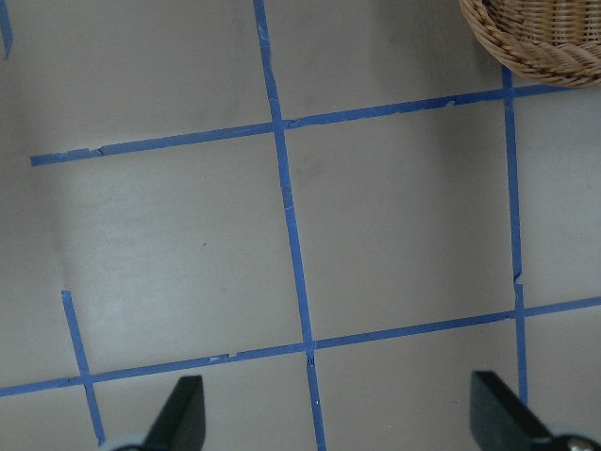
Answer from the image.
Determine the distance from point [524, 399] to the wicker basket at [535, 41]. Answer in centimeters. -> 38.9 centimeters
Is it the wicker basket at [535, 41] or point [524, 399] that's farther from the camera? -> point [524, 399]
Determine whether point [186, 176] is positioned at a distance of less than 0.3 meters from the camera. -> nope
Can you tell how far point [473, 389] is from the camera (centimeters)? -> 14.2 centimeters
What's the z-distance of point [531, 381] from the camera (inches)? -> 19.7 inches
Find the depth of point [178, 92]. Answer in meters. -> 0.431 meters
